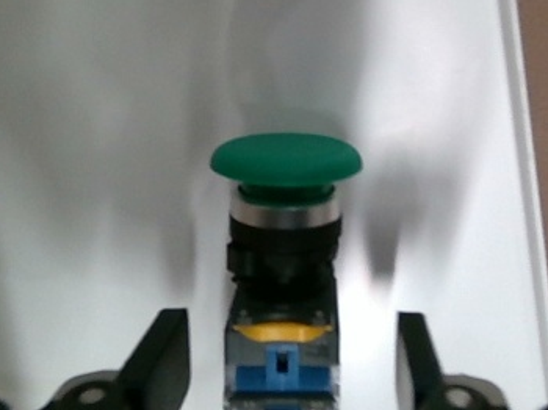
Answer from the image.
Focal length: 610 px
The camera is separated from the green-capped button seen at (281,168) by 15.0 cm.
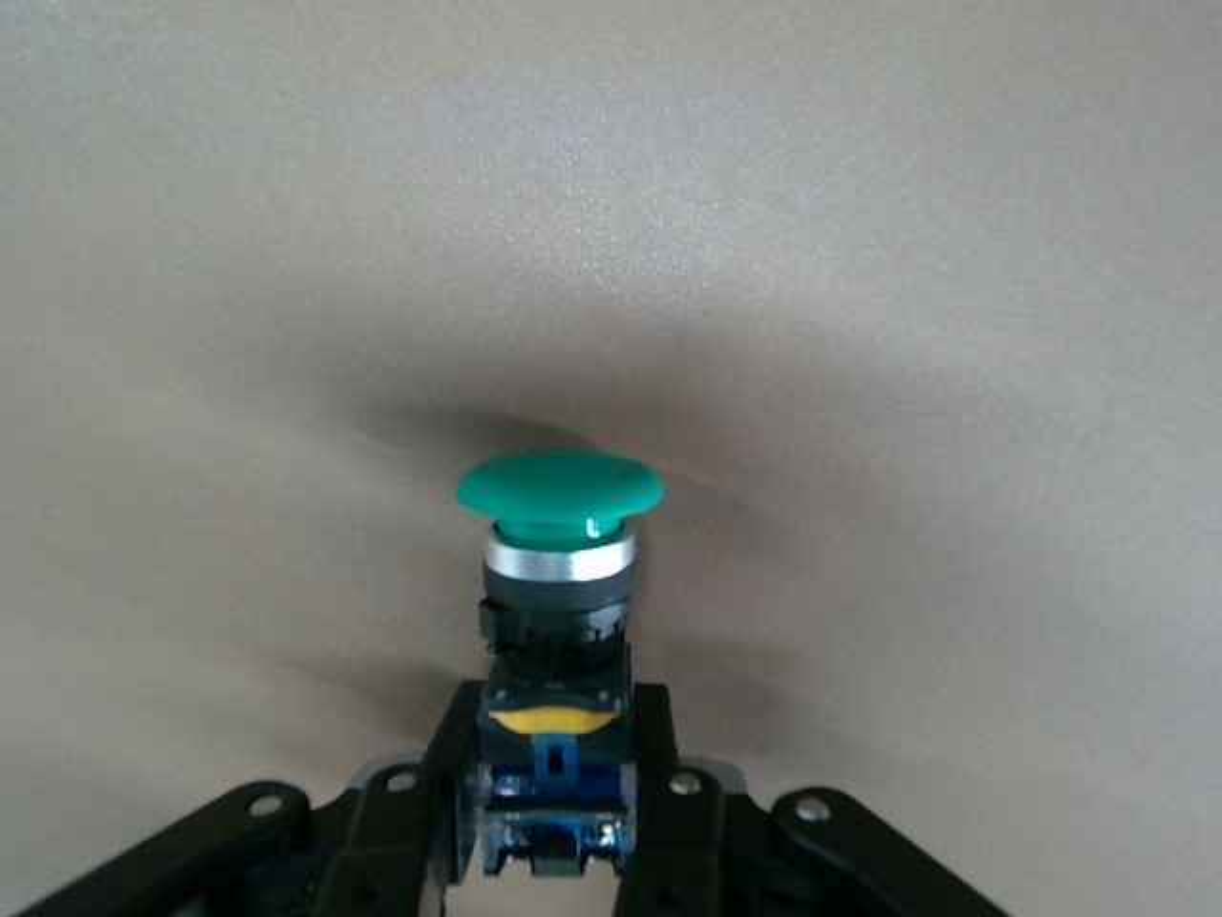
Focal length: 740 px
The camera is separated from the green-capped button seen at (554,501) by 13.3 cm.
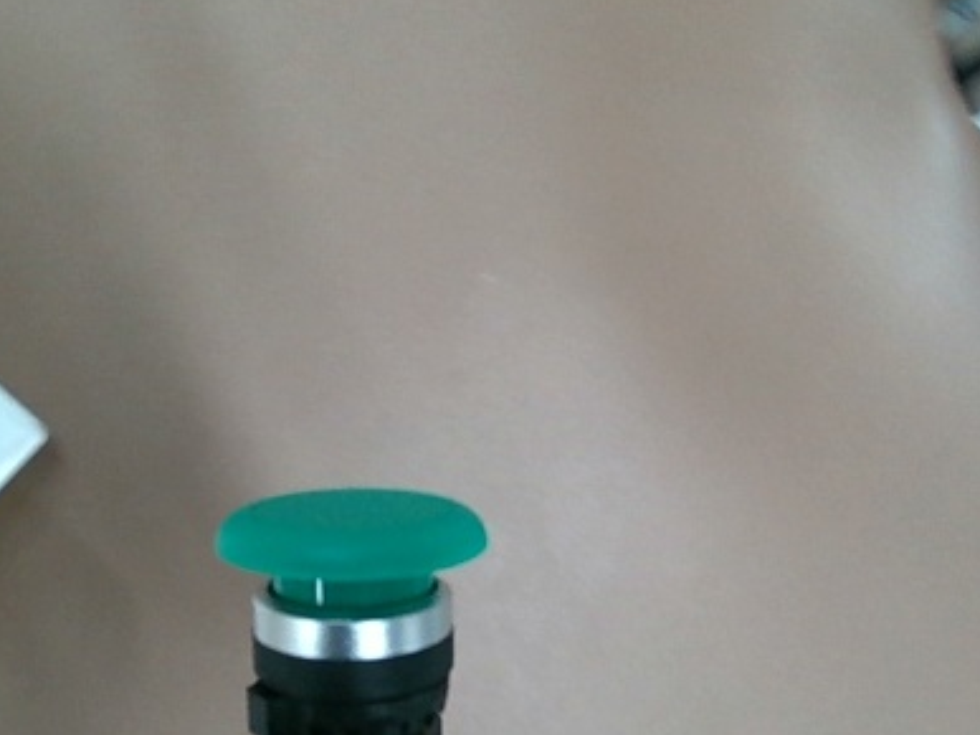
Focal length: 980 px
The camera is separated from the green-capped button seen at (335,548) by 13.9 cm.
